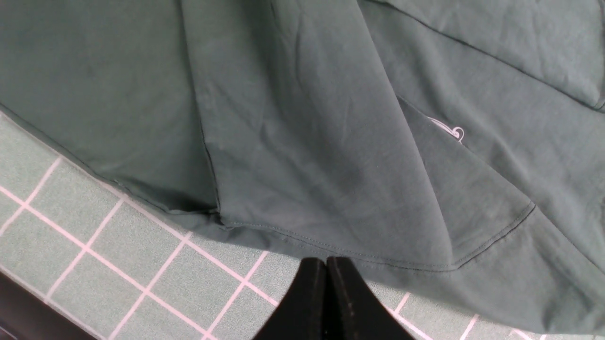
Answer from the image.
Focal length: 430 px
> Tell me the distance between the camera and the spot at pixel [140, 181]. No need to be exact.
Roughly 11 inches.
> Is the camera more than 30 inches away from the spot at pixel [146, 136]?
no
> What's the depth to the spot at pixel [188, 142]? No need to be exact.
Maybe 11 inches.
> how far is it the spot at pixel [146, 136] to the spot at pixel [89, 268]
No need to be exact.
roughly 4 inches
